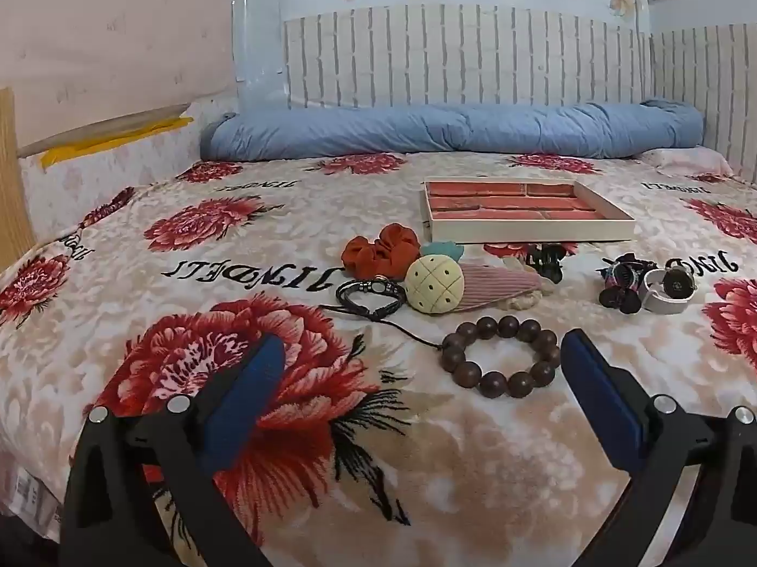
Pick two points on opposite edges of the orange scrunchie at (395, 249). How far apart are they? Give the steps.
Physical span ≈ 8.5 cm
Opposite edges: (347, 269), (418, 243)
Span in pixels = √((418 − 347)² + (269 − 243)²) = 76 px
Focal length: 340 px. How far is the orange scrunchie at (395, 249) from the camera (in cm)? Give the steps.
Distance from the camera = focal length × physical span ÷ span in pixels = 340 × 8.5 ÷ 76 = 38.0 cm
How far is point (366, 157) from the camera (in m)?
1.00
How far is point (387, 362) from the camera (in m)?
0.25
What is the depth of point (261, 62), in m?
1.29
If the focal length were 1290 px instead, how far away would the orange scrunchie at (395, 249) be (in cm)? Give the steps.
Distance from the camera = focal length × physical span ÷ span in pixels = 1290 × 8.5 ÷ 76 = 144.3 cm
